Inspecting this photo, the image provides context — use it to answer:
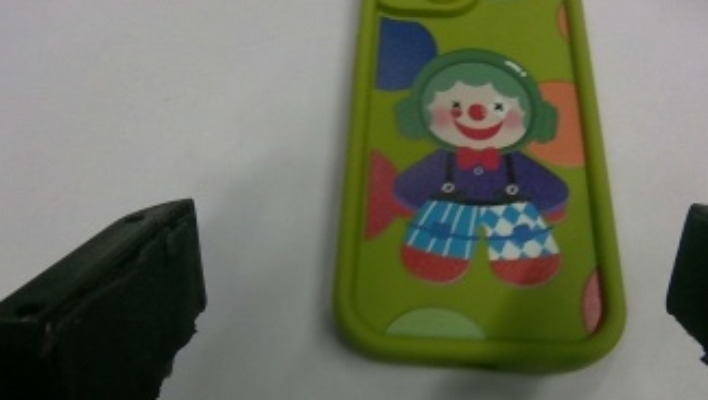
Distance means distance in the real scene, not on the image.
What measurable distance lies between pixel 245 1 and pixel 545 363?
16.0cm

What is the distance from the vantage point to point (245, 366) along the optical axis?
13.0cm

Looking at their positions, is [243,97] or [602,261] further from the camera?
[243,97]

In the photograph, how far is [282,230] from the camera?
144mm

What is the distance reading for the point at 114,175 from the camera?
15.6 cm

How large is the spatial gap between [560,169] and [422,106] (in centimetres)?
4.5

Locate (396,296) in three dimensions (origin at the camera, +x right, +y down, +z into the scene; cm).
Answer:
(1.1, 2.5, 12.3)

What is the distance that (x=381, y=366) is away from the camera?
0.418 feet

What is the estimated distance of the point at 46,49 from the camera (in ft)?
0.59

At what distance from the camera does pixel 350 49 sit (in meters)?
0.17

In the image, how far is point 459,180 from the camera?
0.14 metres

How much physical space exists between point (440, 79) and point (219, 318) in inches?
3.83

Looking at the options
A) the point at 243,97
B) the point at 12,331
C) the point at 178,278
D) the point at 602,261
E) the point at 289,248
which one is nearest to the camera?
the point at 12,331

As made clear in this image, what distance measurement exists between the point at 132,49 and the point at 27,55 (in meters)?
0.04

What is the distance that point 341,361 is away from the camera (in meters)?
0.13

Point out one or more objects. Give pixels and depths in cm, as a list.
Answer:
- green phone case (481, 145): 13.8 cm

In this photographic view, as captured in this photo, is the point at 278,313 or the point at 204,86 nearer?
the point at 278,313

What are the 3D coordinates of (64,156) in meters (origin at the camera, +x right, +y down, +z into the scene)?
(-0.093, -0.014, 0.161)
